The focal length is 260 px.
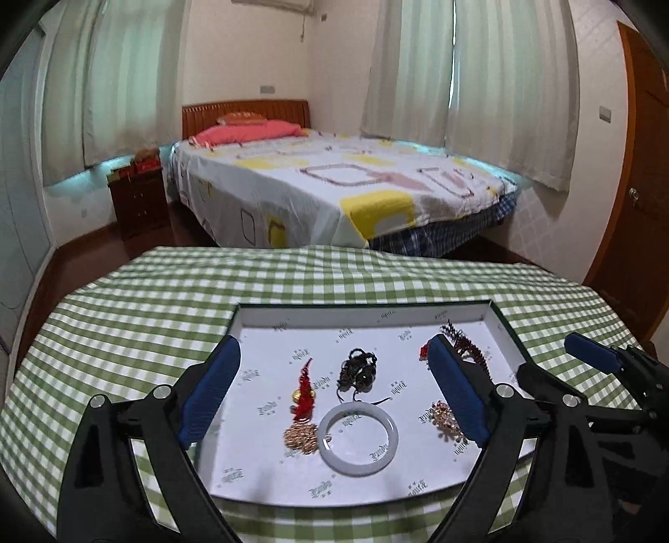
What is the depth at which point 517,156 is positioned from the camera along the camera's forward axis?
45.37 inches

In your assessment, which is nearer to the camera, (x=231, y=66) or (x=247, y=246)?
(x=247, y=246)

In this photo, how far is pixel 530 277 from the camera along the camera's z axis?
17.75 inches

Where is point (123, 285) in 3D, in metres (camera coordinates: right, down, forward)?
(-0.366, 0.027, 0.335)

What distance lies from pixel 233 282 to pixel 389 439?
29.5 centimetres

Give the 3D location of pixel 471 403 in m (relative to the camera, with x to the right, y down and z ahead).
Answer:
(0.047, 0.046, 0.070)

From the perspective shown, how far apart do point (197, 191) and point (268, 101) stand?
157.2 cm

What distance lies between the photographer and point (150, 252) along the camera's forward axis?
1.542 ft

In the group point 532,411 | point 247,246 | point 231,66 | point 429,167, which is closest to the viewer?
point 532,411

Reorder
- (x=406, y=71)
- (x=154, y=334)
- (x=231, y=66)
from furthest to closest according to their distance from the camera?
(x=231, y=66)
(x=406, y=71)
(x=154, y=334)

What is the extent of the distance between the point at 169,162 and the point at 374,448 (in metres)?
2.320

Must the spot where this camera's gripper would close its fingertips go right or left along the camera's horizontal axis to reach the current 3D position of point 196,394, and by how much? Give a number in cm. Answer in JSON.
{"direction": "left", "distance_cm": 4.6}

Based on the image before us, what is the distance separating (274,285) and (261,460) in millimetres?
245

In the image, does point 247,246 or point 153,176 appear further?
point 153,176

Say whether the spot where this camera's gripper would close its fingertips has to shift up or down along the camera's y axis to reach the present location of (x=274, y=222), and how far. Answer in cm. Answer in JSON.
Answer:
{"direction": "up", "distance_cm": 15.8}

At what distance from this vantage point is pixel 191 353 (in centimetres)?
25.3

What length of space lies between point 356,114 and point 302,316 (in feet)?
7.550

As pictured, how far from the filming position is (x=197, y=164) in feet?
3.791

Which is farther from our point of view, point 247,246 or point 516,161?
point 516,161

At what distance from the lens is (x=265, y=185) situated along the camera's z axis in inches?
25.48

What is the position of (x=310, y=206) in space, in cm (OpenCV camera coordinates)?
(-5.2, -13.3, 53.3)

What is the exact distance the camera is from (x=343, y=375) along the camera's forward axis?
0.781 feet

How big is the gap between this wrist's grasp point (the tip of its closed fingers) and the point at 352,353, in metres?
0.145

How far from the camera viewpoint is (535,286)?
0.401 meters

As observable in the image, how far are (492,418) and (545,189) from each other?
1738mm

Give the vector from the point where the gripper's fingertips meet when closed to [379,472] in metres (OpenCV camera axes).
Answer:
(0.037, 0.132, 0.031)

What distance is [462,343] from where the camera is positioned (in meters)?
0.270
